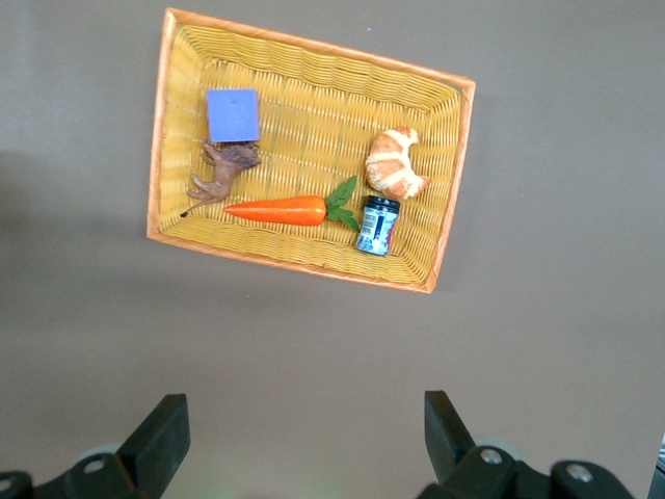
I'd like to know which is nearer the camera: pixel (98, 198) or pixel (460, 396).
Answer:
pixel (98, 198)
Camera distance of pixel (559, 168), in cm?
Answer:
60.0
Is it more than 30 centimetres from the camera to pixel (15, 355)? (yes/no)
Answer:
Yes
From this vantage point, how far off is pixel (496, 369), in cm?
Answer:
64.6
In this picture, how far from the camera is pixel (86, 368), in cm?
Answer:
59.7
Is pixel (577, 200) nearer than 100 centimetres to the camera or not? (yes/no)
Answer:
Yes
